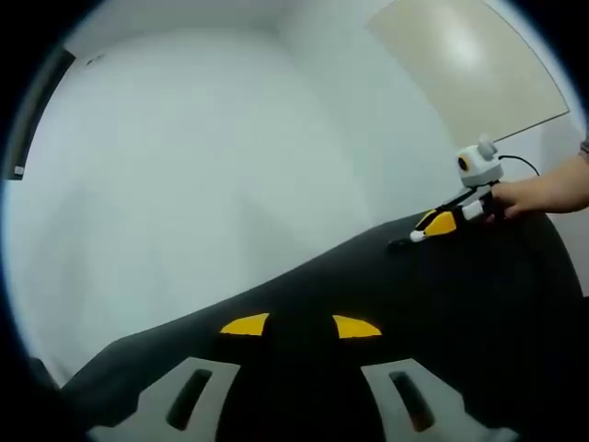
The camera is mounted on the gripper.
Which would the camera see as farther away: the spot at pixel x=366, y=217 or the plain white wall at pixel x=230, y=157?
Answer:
The spot at pixel x=366, y=217 is further away.
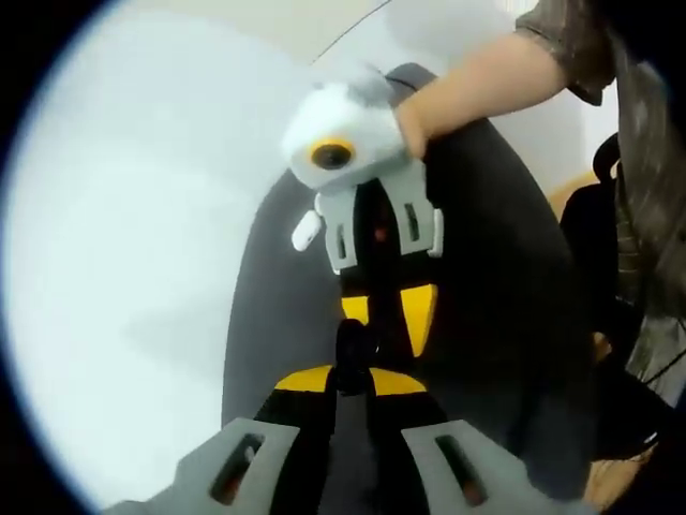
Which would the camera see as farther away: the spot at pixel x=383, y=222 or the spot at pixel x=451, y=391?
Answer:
The spot at pixel x=383, y=222 is further away.
